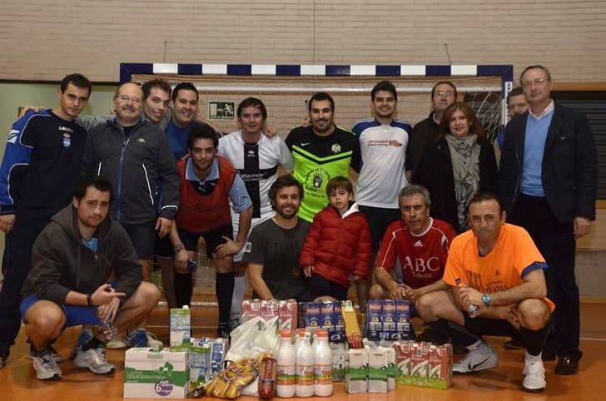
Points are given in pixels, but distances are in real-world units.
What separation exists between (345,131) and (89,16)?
16.2ft

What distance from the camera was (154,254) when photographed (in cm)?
603

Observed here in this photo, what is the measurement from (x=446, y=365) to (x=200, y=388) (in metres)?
1.68

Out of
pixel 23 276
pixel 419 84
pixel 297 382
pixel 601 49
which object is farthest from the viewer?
pixel 601 49

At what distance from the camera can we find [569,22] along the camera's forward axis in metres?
9.10

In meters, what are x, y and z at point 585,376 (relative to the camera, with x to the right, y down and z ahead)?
(2.12, 1.32, 4.95)

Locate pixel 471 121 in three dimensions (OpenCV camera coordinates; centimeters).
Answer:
(143, -67, 559)

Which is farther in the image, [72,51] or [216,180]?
[72,51]

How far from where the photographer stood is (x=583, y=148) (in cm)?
506

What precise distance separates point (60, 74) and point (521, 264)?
23.7ft

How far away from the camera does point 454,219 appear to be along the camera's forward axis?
567 centimetres

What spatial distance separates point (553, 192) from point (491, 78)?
2.68 meters

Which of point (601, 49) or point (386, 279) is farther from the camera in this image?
point (601, 49)

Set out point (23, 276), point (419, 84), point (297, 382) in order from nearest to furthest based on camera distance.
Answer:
point (297, 382) → point (23, 276) → point (419, 84)

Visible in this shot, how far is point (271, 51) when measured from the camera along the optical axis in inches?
365

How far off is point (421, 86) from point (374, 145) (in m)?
1.81

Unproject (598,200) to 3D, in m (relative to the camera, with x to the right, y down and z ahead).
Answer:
(4.12, -0.01, 9.18)

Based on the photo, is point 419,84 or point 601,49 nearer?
point 419,84

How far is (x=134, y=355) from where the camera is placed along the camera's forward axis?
4273 millimetres

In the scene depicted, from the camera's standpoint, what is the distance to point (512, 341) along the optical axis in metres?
6.08

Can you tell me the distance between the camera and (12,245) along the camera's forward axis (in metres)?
5.06

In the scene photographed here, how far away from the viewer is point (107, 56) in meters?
9.27

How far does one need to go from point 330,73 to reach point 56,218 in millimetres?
3829
